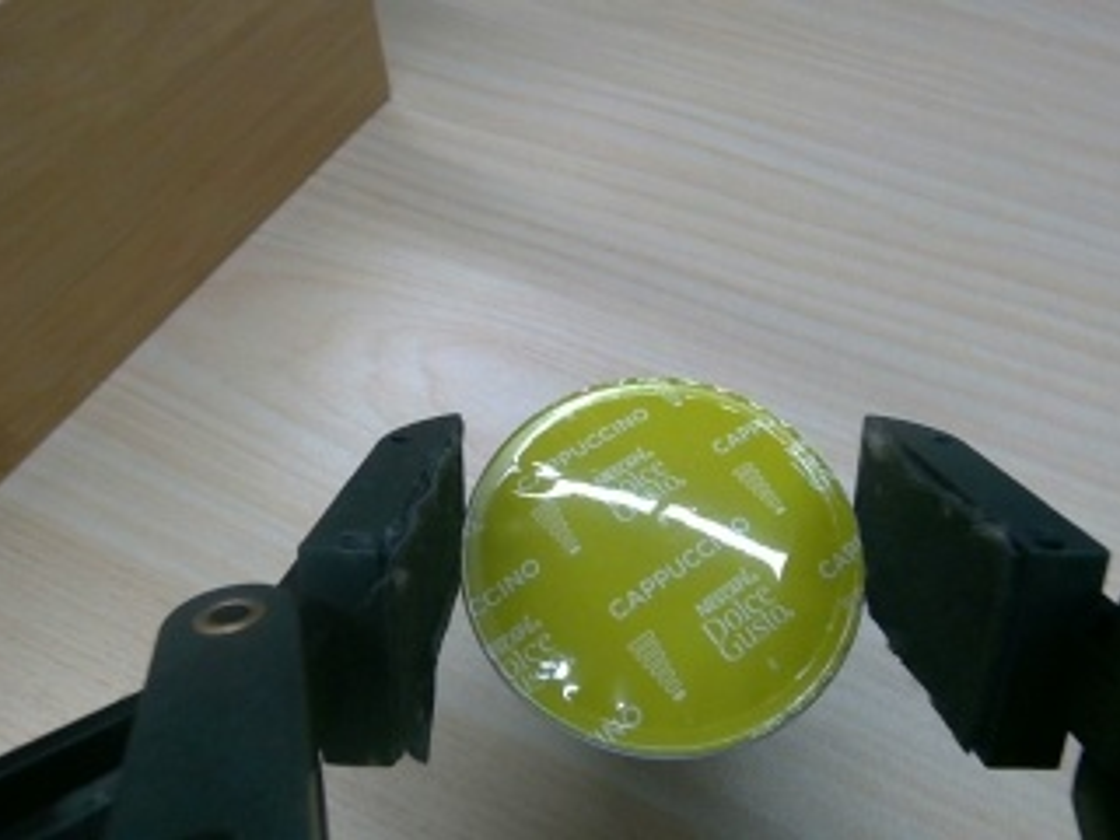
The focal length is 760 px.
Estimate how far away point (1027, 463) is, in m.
0.172
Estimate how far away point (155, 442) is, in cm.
16.4
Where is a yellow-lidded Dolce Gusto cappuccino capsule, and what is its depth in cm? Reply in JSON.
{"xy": [663, 568], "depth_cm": 8.3}
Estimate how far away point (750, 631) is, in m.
0.081
